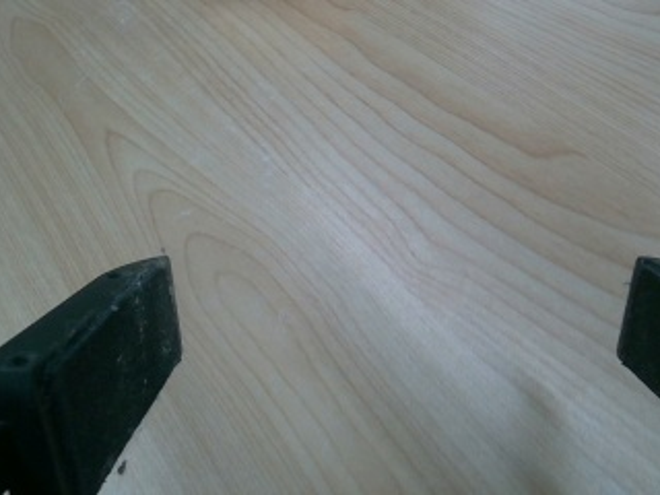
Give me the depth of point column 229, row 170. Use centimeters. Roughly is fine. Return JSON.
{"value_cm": 19}
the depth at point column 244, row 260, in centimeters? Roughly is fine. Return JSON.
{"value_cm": 16}
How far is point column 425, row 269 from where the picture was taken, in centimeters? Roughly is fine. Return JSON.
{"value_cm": 15}
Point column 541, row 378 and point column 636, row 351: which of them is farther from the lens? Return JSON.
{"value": "point column 541, row 378"}
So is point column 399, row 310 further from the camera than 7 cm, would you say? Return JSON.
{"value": true}
